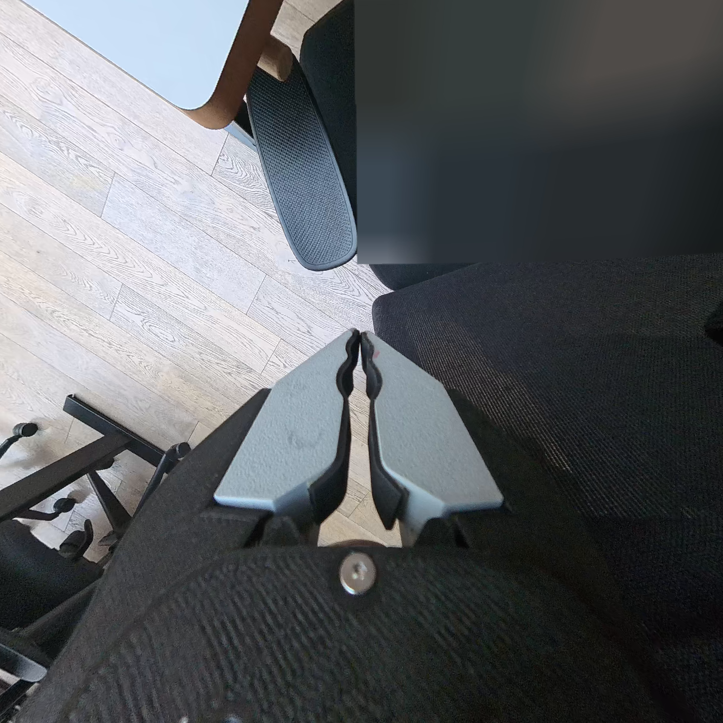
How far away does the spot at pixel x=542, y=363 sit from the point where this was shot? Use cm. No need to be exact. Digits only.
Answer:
18
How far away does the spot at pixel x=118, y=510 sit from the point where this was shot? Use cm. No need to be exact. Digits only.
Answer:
120
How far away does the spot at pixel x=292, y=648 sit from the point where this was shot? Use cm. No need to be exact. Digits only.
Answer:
4
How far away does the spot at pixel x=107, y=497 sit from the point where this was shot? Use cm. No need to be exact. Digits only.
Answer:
121
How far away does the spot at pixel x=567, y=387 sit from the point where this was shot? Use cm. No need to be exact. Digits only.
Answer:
16
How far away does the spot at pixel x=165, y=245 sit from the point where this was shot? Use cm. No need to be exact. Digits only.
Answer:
106
